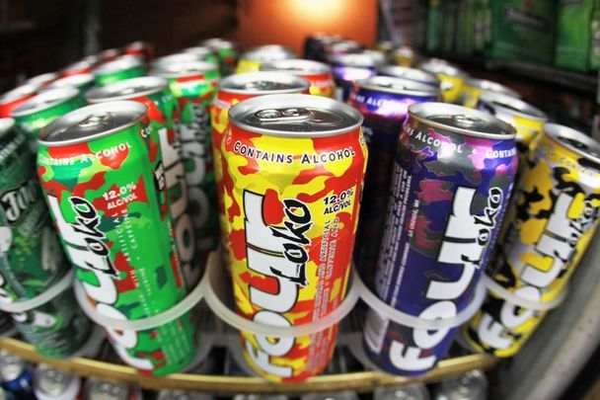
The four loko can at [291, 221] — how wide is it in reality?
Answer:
About 7.3 centimeters
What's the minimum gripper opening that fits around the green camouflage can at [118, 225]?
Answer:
About 6.8 centimeters
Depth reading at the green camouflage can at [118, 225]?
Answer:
About 29.2 centimeters
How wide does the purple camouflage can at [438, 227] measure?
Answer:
About 6.9 centimeters
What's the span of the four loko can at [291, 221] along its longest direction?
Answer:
About 16.8 centimeters
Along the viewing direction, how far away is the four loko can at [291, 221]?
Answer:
About 27.3 centimeters
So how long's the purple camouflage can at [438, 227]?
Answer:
About 17.1 centimeters
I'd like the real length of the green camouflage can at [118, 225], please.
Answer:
About 17.2 centimeters
